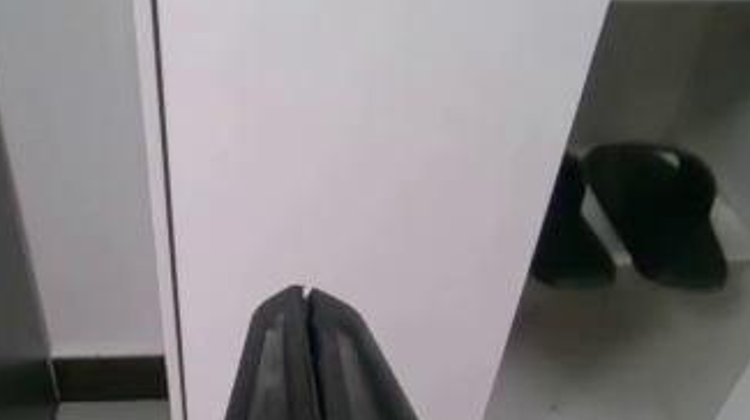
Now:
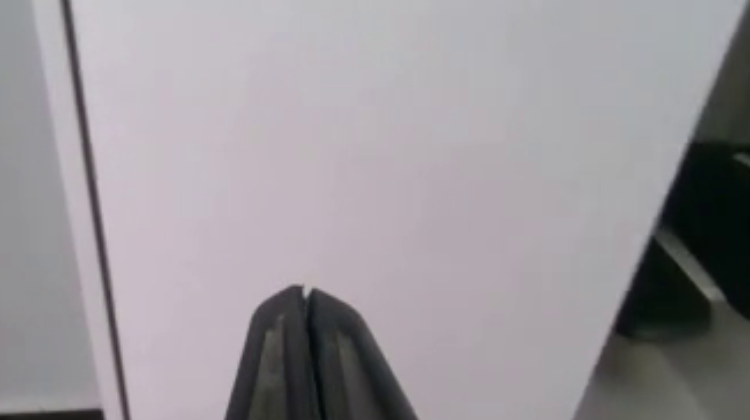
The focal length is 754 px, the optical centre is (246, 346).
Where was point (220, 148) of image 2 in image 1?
[251, 139]
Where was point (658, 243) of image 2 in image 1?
[585, 220]
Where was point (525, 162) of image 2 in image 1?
[456, 152]
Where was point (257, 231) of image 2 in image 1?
[274, 196]
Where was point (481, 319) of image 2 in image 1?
[432, 264]
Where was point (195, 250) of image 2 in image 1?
[232, 208]
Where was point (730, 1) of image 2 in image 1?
[586, 49]
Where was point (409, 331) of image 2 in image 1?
[381, 272]
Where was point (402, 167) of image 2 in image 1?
[373, 154]
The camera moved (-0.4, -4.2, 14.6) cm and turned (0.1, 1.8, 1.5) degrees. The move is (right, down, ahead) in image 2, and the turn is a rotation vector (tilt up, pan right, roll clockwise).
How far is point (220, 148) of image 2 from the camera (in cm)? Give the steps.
Same point in image 1: (251, 139)
Lens distortion: small
Without the rotation = (251, 139) rotated by (-0.1, -1.8, -1.5) degrees = (222, 141)
Parallax in y = 141 − 148 = -7 px, too small to triangulate
Depth by eye ≈ 28.0 cm
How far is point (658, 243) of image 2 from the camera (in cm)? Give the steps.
Same point in image 1: (585, 220)
Lens distortion: small
Without the rotation = (585, 220) rotated by (-0.1, -1.8, -1.5) degrees = (553, 215)
Parallax in x = 553 − 658 = -105 px
Pixels from centre = 553 − 246 = 307 px
Depth = (focal length × move right − pixels from centre × move ahead) ÷ parallax = (754 × (-0.4) − 307 × 14.6) ÷ (-105) = (-301.6 − 4482.2) ÷ (-105) = -4783.8 ÷ (-105) = 45.6 cm
